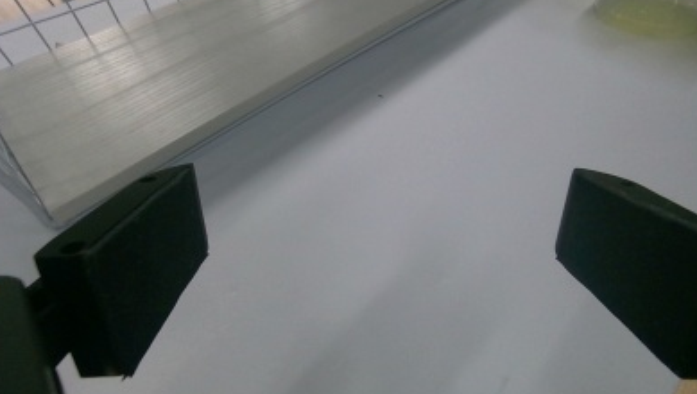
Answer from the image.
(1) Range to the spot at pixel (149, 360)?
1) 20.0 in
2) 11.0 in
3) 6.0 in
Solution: 3)
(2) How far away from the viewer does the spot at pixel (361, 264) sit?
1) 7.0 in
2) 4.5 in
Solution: 1)
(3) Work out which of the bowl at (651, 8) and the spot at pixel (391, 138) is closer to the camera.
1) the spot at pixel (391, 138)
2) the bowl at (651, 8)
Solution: 1)
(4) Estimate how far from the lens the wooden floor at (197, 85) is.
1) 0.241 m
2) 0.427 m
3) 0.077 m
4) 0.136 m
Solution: 1)
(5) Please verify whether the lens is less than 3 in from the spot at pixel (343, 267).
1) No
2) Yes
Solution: 1)
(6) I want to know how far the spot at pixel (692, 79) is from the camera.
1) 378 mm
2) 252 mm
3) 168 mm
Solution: 2)
